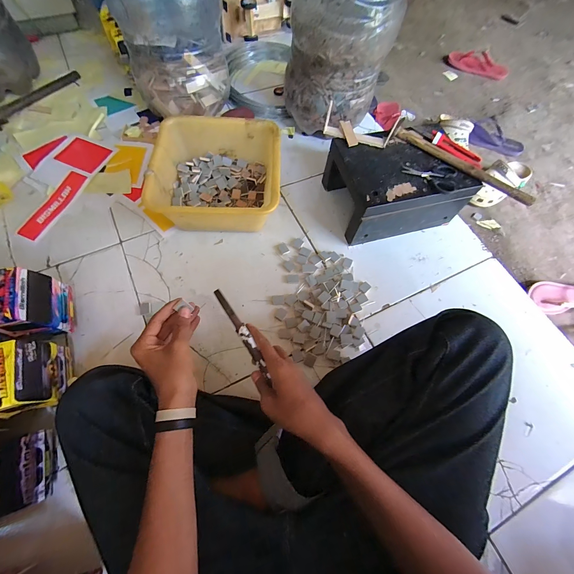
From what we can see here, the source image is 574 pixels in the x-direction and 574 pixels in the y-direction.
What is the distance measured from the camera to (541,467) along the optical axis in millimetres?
497

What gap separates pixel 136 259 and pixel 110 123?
1.459 ft

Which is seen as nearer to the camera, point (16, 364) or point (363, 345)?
point (16, 364)

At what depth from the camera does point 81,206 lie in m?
0.66

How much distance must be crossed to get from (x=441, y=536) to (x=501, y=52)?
1.92 meters

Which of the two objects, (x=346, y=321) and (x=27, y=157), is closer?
(x=346, y=321)

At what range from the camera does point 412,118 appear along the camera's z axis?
1.06m

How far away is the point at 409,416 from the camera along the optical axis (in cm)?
37.2

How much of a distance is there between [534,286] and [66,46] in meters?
1.57

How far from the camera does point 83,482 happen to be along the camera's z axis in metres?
0.36

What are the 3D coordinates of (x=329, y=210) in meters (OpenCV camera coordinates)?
(0.107, -0.194, 0.700)

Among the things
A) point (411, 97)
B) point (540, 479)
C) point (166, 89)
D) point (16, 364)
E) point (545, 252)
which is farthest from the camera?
point (411, 97)

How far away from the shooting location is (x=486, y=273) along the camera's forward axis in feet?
2.14

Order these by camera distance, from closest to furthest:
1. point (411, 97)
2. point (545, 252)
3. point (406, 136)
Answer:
point (406, 136) → point (545, 252) → point (411, 97)

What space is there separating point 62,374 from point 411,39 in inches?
73.19

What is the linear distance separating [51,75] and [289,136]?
2.418ft

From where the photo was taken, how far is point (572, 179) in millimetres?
935

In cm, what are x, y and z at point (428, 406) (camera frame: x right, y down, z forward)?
(18.4, 15.5, 36.1)

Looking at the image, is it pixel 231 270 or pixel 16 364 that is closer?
pixel 16 364

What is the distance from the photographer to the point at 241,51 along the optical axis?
0.89 metres

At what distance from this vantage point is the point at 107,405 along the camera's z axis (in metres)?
0.39

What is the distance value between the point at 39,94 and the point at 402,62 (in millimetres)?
1371

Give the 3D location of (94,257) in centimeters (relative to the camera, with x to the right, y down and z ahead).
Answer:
(-42.8, -6.6, 61.6)
